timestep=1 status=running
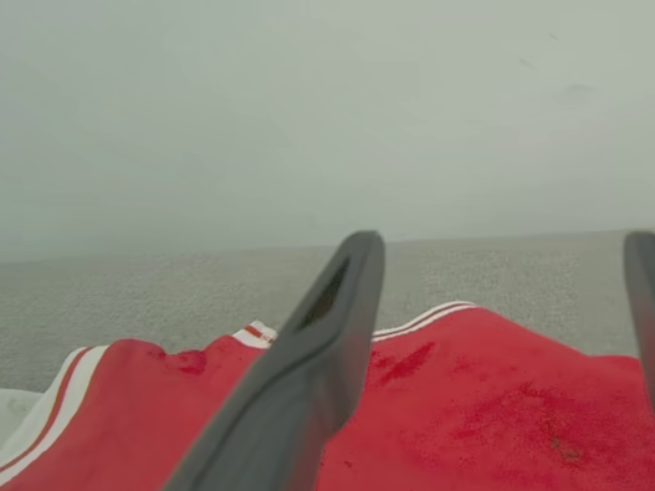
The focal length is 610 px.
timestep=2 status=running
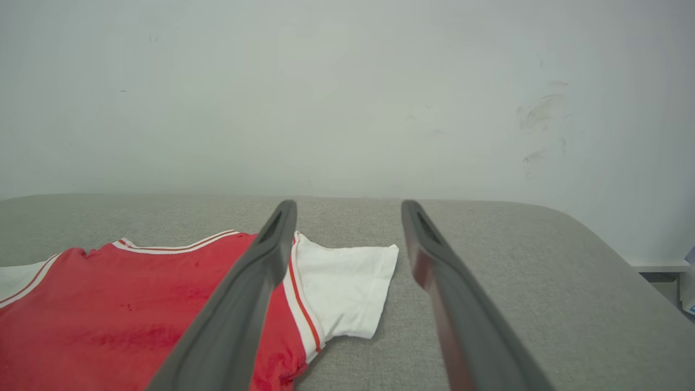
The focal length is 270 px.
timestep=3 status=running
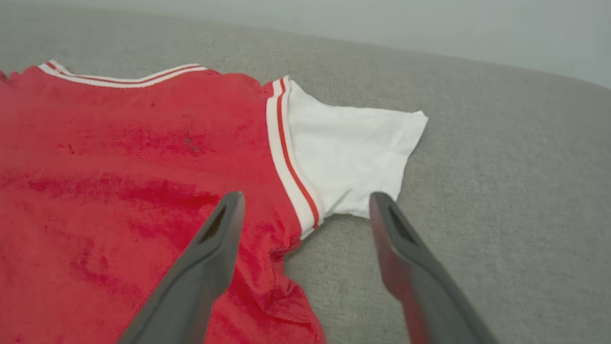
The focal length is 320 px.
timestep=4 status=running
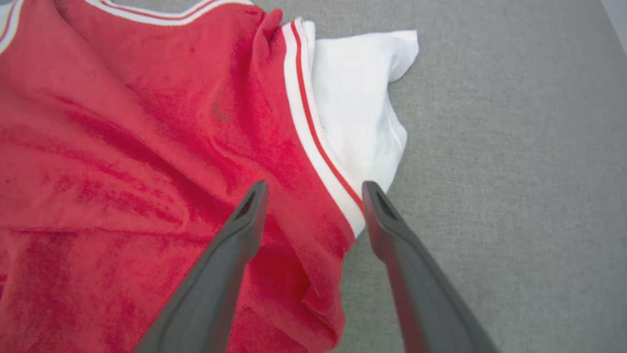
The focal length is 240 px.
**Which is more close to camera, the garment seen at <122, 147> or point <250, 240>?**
Point <250, 240>

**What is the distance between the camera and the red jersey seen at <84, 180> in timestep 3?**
20.8 centimeters

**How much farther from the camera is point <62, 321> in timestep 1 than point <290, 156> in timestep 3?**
19.6 centimeters

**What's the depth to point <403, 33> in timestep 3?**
51.1 centimeters

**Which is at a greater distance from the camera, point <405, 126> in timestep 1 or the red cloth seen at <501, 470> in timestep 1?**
Point <405, 126> in timestep 1

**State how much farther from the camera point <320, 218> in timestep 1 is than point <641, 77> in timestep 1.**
13.5 centimeters

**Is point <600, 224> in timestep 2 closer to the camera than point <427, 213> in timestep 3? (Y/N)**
N

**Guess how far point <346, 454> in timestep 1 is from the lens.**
26.6 centimeters

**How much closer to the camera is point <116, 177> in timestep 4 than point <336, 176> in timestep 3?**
7.8 centimeters

